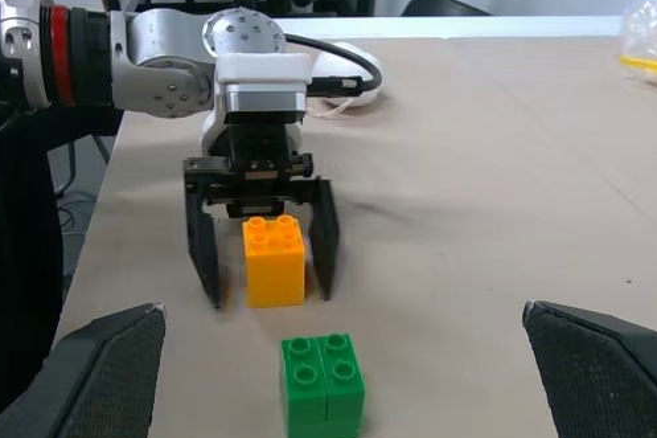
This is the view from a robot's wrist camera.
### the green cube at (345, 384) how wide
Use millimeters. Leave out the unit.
15

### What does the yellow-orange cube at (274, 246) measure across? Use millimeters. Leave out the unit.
30

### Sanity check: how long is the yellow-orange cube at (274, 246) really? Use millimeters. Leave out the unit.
47

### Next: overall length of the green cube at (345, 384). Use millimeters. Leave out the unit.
36

